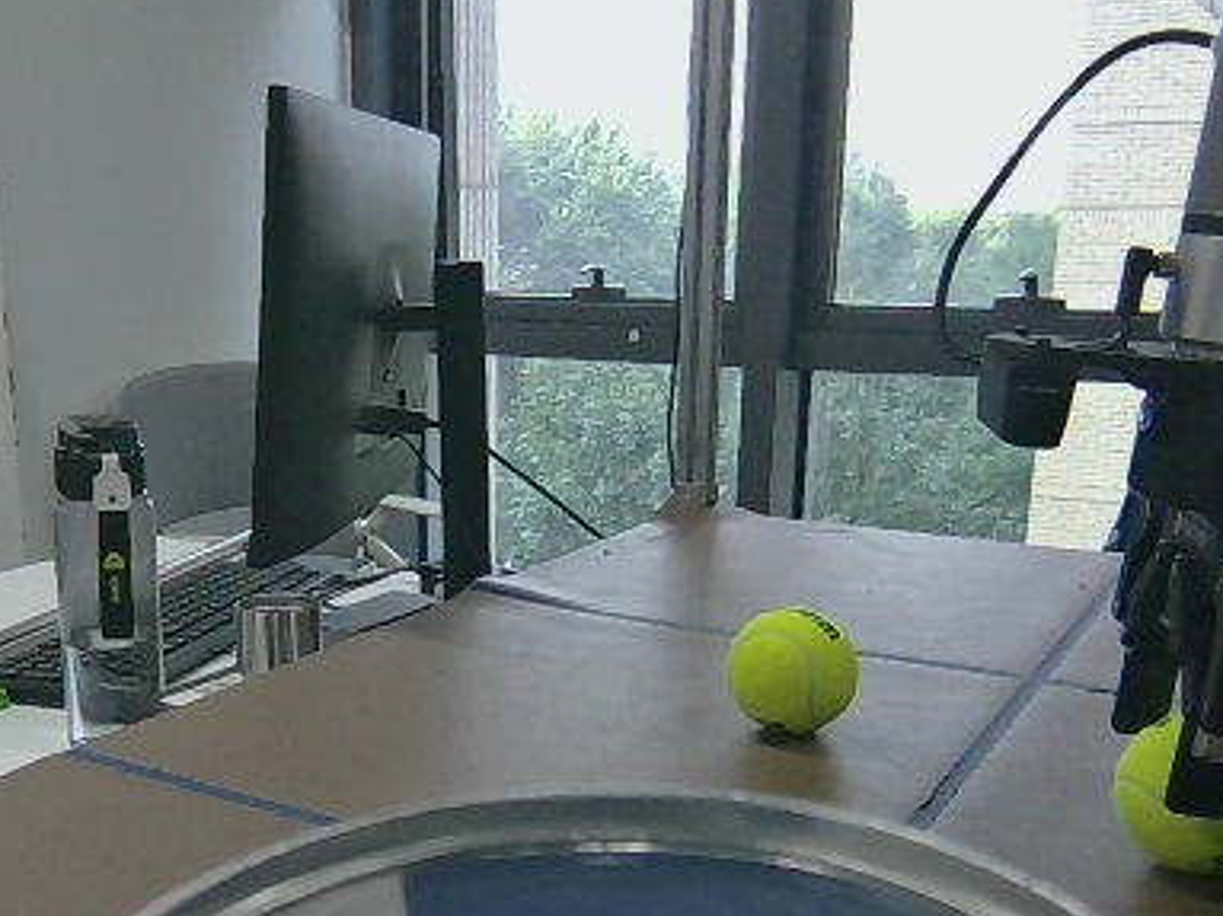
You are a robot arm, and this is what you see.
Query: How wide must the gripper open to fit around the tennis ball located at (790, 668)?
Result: About 6.6 cm.
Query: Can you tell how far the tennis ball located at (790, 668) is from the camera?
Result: About 76.1 cm.
